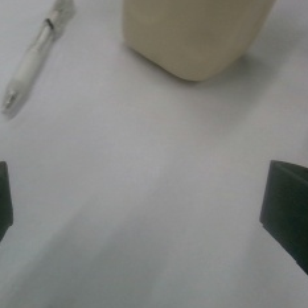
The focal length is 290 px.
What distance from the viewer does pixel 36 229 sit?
12.8 cm

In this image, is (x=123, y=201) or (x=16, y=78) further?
(x=16, y=78)

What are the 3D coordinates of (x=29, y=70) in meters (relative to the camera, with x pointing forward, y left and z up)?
(0.179, 0.081, 0.055)

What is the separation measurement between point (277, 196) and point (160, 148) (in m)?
0.085

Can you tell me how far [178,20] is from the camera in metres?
0.171

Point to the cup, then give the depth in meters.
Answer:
[194,29], 0.169 meters

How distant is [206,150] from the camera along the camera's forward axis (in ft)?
0.575

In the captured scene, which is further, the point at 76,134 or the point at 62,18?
the point at 62,18

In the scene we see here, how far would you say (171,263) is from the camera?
0.433ft

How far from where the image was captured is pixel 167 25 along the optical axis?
177 millimetres

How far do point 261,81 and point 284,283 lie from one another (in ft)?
0.461

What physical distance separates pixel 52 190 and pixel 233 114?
0.410ft

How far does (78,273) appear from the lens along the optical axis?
0.398 ft

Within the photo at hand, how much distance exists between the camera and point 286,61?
24.3 cm

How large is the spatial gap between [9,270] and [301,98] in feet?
0.698

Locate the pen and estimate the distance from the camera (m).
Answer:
[34,53], 0.188 m

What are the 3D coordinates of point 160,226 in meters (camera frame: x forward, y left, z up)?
(0.141, -0.003, -0.035)

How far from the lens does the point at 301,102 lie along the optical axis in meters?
0.215

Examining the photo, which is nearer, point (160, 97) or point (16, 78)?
point (16, 78)
